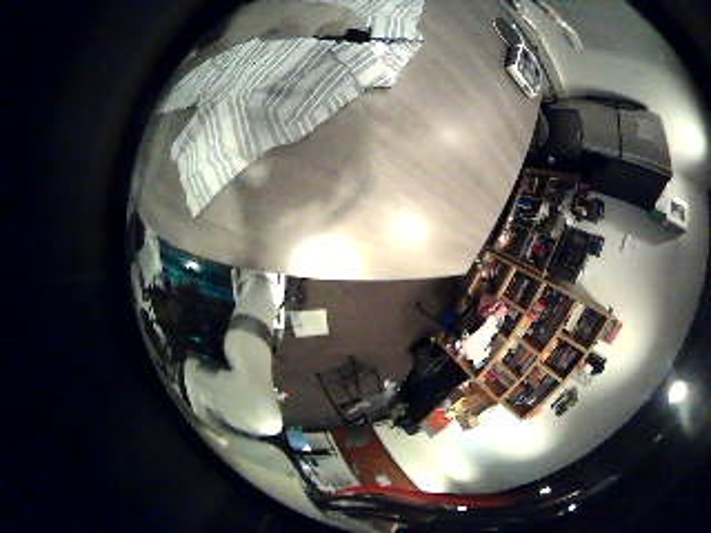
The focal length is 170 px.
Prompt: I need to know which of the spot at (563, 318) and the spot at (381, 172) is farther from the camera.
(A) the spot at (563, 318)
(B) the spot at (381, 172)
Response: A

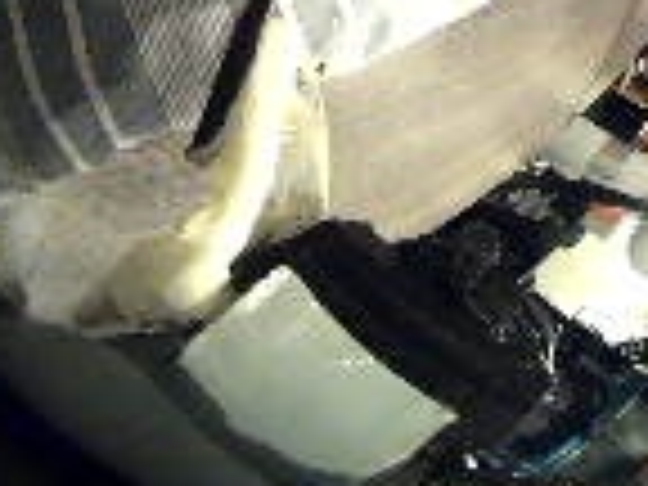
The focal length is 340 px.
Prompt: I need to know which of the spot at (519, 159) and the spot at (339, 213) is farther from the camera.
(A) the spot at (339, 213)
(B) the spot at (519, 159)
Response: B

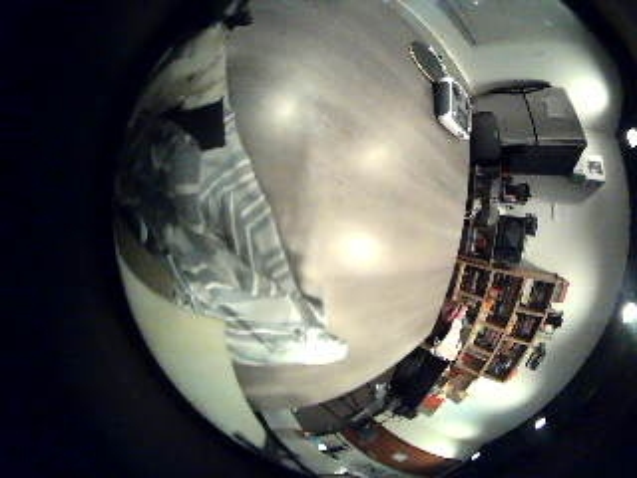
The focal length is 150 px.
Prompt: I need to know which of the spot at (484, 158) and the spot at (448, 234) is farther from the camera.
(A) the spot at (484, 158)
(B) the spot at (448, 234)
Response: A

